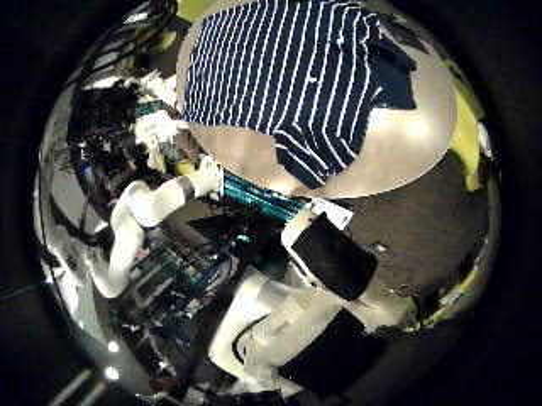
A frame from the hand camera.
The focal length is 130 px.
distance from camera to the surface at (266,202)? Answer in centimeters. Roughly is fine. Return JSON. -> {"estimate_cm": 46}
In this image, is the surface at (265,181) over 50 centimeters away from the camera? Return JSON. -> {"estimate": false}
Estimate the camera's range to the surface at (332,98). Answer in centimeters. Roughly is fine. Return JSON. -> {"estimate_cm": 18}
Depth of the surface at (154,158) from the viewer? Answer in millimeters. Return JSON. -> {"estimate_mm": 1118}
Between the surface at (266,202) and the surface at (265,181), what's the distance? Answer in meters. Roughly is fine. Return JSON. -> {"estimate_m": 0.13}
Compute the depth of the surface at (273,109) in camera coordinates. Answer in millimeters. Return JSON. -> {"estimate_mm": 242}
